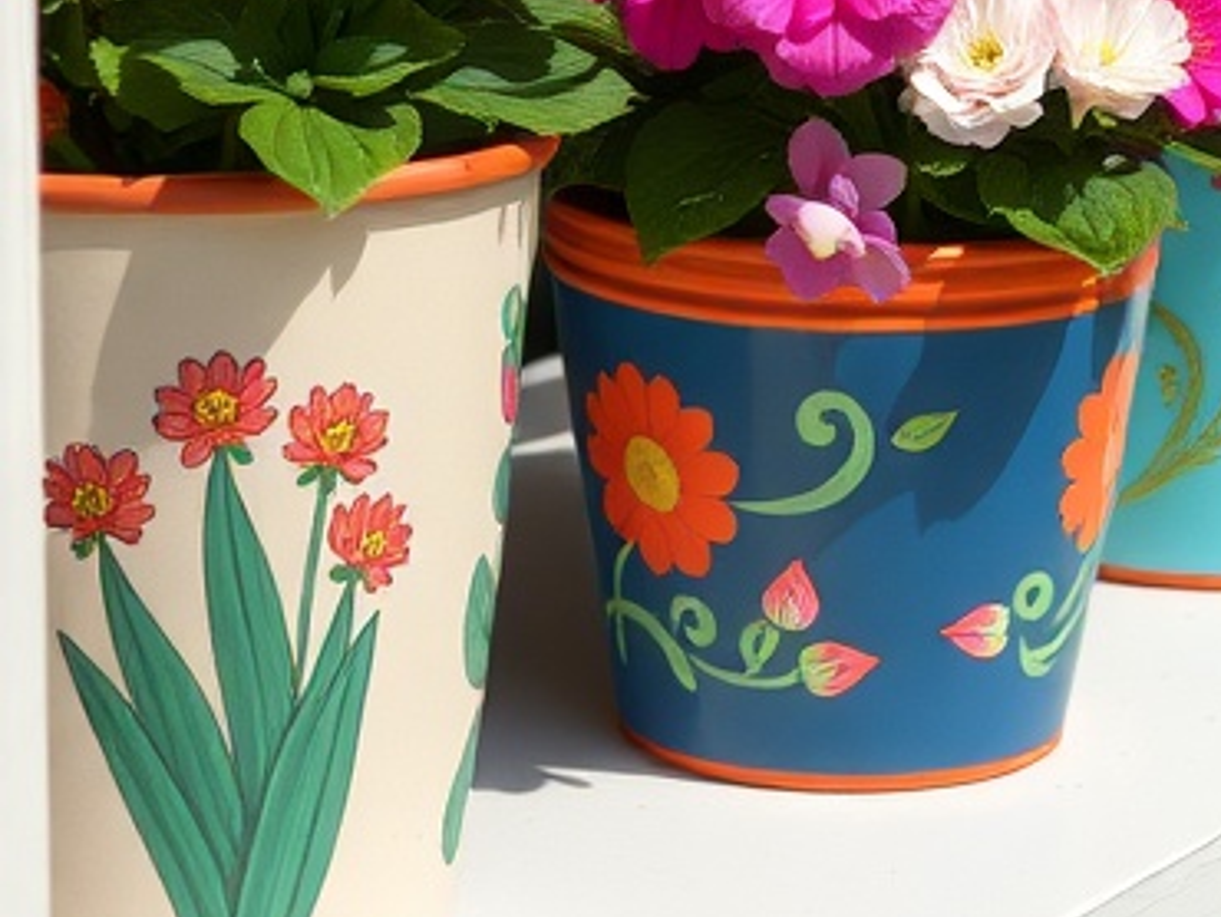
* **distance camera to the painted flower pot near <272, 592> (feet):** 3.9
* **the pot rim near <853, 315> z-depth (feet):** 4.3
* **camera depth of point <476, 341> (feet):** 4.0
* **measured depth of point <262, 252> (feet):** 3.9
* **distance the pot rim near <853, 315> to the painted flower pot near <272, 592> (feet):** 0.6
* **dist point <262, 252> to point <476, 341> (feet):** 0.2
